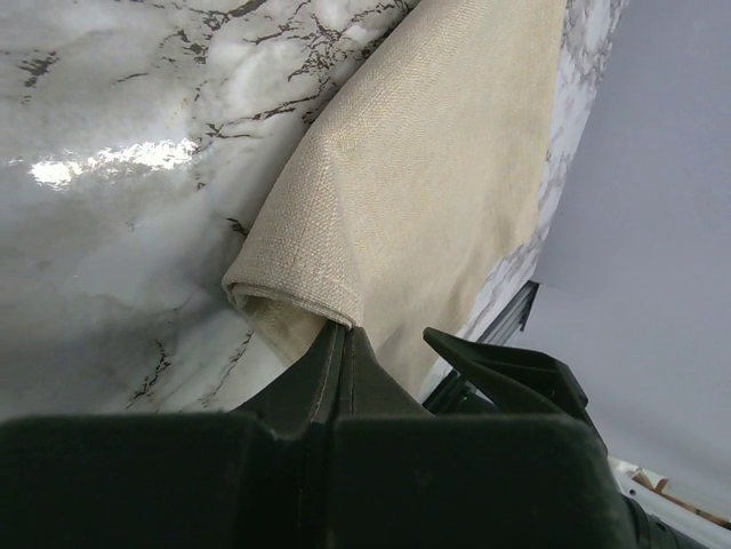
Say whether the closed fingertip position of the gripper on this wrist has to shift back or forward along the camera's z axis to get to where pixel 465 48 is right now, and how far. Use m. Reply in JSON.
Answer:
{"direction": "forward", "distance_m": 0.040}

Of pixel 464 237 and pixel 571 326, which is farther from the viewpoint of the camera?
pixel 571 326

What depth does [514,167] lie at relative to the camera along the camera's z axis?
31.3 cm

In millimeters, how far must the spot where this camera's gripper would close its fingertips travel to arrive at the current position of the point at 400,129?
84

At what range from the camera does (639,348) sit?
671mm

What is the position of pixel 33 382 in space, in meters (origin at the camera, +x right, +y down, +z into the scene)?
(-0.077, 0.024, 0.102)

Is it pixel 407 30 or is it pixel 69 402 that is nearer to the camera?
pixel 69 402

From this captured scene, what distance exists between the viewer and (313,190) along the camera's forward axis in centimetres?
13.2

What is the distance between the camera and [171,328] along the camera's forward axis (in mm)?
131

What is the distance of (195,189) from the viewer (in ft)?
0.39

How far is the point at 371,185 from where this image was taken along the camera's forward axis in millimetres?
178

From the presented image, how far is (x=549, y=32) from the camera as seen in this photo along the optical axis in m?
0.25

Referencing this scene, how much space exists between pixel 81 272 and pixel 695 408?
2.682 feet

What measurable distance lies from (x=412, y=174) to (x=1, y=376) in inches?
6.40

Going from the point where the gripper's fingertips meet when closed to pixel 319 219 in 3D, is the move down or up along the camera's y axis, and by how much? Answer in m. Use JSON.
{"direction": "up", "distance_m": 0.036}

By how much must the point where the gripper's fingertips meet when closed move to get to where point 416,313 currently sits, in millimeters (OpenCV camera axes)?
(37, 3, 136)

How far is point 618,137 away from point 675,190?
99mm

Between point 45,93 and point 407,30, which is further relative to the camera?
point 407,30

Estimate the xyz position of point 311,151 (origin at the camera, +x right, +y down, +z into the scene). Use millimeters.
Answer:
(-18, -39, 138)

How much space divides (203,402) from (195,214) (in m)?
0.07

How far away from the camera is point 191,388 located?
14.8cm

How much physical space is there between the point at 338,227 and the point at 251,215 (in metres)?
0.03

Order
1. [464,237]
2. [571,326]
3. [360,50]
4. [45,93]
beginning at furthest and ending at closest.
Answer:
[571,326]
[464,237]
[360,50]
[45,93]

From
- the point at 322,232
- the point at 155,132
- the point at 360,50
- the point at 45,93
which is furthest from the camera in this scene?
the point at 360,50

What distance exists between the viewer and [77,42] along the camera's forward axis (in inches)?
3.31

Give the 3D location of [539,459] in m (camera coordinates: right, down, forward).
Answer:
(0.012, 0.013, 0.031)

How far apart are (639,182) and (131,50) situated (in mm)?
648
